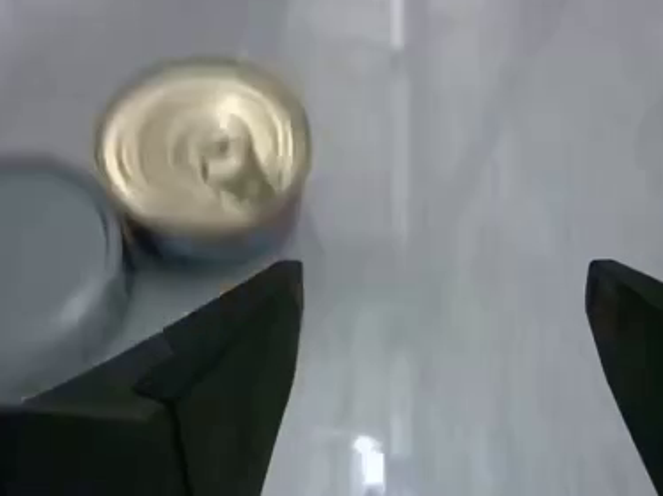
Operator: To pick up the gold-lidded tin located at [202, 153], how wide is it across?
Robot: 7.8 centimetres
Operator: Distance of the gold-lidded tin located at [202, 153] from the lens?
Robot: 22.1 centimetres
